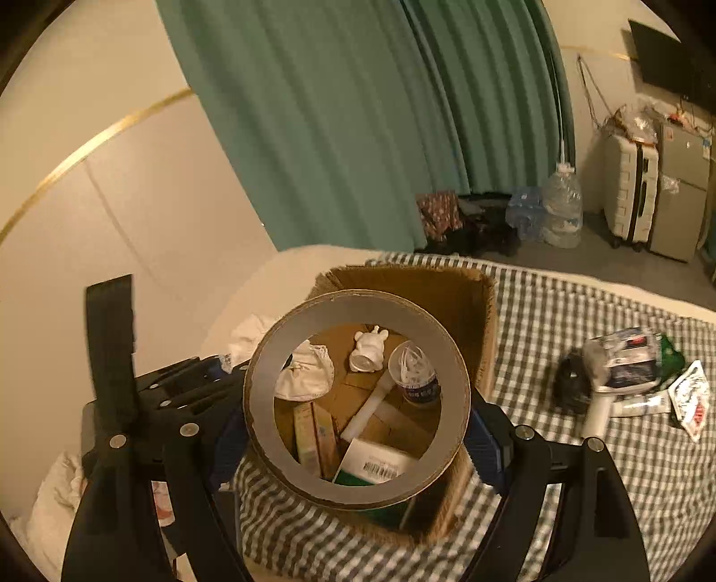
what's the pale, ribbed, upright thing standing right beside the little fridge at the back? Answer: it's a suitcase.
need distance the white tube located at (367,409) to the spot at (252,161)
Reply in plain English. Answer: That's roughly 73.6 centimetres.
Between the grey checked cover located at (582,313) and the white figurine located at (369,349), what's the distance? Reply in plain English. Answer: Close to 33.5 centimetres.
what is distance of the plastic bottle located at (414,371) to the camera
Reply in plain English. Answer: Maybe 29.9 centimetres.
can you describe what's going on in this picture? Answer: a gripper is holding a ring over an open cardboard box with several small items in it, on a surface with a black and white checked cloth. more packets and items lie on the cloth to the right. behind are green curtains, a large clear bottle, a pale suitcase and a small fridge.
